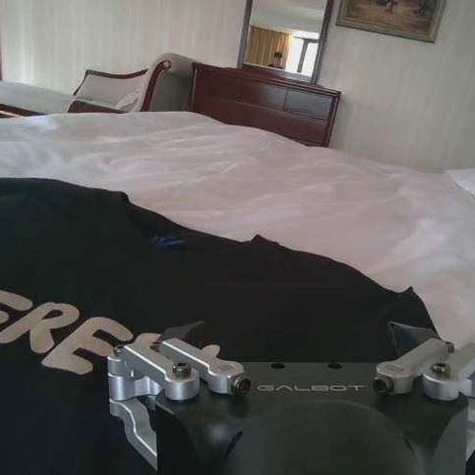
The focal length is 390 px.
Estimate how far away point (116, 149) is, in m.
0.741
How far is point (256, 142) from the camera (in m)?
1.169
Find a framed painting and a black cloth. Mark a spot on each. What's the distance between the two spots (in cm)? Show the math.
Framed painting: at (409, 19), depth ≈ 296.5 cm
Black cloth: at (48, 241), depth ≈ 34.1 cm
Gap in the image plane ≈ 209.5 cm
Depth gap = 296.5 - 34.1 = 262.4 cm
Distance = sqrt(gap in the image plane^2 + depth gap^2) = sqrt(209.5^2 + 262.4^2) = 335.8 cm
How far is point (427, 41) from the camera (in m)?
2.992
